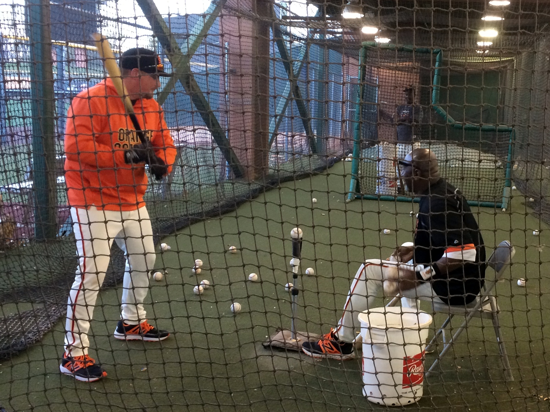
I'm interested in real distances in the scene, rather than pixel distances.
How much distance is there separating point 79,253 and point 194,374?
825 millimetres

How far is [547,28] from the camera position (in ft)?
24.9

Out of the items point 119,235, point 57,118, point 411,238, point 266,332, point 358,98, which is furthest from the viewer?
point 358,98

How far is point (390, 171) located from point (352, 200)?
709mm

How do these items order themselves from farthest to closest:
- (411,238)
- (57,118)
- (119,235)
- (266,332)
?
(411,238)
(266,332)
(119,235)
(57,118)

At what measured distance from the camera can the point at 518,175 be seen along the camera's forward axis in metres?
8.75

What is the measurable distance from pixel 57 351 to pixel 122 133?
1.29m

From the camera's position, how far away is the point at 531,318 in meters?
3.20

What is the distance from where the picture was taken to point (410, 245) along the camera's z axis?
269 centimetres

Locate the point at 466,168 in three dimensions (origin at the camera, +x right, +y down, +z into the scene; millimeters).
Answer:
(1657, -328, 4418)

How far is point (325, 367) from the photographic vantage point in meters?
2.62

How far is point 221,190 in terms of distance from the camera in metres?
5.83

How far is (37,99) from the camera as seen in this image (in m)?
2.17

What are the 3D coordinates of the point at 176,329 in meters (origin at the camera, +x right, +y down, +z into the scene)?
(-0.60, 0.75, 3.10)

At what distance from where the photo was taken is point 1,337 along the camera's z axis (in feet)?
9.30

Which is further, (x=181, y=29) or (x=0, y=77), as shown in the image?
(x=181, y=29)

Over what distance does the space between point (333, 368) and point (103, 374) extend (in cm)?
114

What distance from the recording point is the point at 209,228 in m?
5.64

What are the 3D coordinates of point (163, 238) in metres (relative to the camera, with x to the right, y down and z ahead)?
(-1.14, 0.33, 5.26)

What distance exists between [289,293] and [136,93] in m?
1.94

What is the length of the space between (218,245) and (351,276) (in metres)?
1.54

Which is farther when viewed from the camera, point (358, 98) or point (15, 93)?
point (358, 98)

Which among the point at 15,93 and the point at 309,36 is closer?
the point at 15,93
